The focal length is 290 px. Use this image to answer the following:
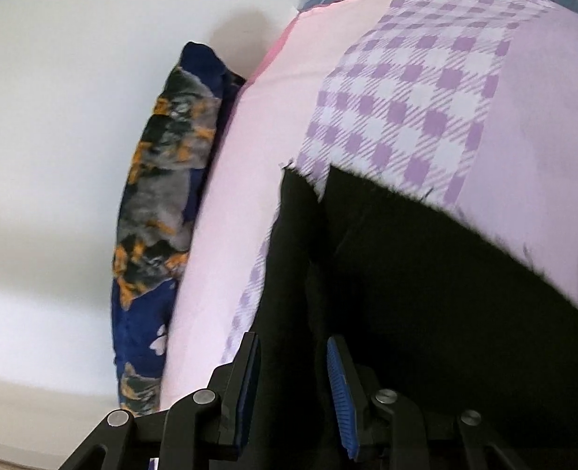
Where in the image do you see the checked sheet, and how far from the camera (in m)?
[410,104], 0.128 m

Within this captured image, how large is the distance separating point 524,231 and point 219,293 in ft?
0.94

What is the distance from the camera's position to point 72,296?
52.3 centimetres

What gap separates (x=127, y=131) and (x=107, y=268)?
293mm

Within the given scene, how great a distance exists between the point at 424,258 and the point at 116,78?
0.57m

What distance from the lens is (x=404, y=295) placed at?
0.11 meters

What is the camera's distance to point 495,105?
0.09 m

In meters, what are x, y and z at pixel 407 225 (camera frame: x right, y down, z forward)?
(0.051, -0.005, 0.117)

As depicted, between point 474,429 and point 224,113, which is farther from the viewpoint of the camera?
point 224,113

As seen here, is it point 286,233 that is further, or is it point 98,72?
point 98,72

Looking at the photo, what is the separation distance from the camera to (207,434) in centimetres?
6.2

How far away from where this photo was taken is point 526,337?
2.47 inches

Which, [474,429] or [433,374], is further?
[433,374]

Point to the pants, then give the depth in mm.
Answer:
(457, 306), 88 mm

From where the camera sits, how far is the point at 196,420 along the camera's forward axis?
6.3 cm

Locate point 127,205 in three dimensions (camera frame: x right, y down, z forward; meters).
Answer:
(-0.259, -0.053, 0.414)

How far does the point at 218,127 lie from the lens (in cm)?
43.5

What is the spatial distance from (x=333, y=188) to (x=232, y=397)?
0.416ft

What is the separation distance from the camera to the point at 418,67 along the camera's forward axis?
12.5 centimetres
